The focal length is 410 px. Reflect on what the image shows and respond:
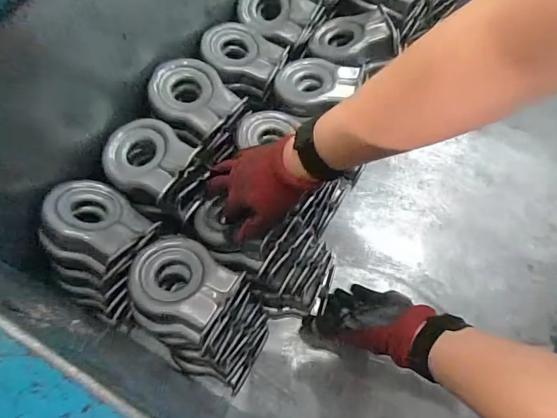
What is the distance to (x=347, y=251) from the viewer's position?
621 millimetres

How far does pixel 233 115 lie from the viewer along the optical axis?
0.541 meters

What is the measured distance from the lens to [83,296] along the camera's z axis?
523 millimetres

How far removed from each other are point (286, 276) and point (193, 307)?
0.119 meters

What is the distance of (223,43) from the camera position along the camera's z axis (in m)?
0.613

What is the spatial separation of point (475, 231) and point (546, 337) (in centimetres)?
17.2

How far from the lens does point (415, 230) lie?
0.638 meters

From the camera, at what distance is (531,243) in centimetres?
62.9

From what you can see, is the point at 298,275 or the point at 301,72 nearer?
the point at 298,275

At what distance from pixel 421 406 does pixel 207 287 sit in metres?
0.325

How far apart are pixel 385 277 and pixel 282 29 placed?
41.2 cm

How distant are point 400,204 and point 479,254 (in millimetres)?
138

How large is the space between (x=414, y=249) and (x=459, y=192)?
0.410 feet

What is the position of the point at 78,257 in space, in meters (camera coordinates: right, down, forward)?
(-0.231, 0.056, 0.471)

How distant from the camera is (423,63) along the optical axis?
275 mm

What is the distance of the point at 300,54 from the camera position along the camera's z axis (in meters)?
0.637

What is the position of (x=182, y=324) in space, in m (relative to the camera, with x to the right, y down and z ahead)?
(-0.107, 0.129, 0.455)

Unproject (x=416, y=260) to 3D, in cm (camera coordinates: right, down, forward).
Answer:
(20.7, 7.7, 61.7)

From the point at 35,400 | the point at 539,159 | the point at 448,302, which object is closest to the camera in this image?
the point at 35,400

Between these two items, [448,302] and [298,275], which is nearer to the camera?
[298,275]

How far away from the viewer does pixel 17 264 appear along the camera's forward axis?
1.619 ft

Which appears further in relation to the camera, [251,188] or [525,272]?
[525,272]

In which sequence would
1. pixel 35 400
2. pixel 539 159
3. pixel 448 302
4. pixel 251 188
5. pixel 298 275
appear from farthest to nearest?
pixel 539 159 > pixel 448 302 > pixel 298 275 > pixel 251 188 > pixel 35 400
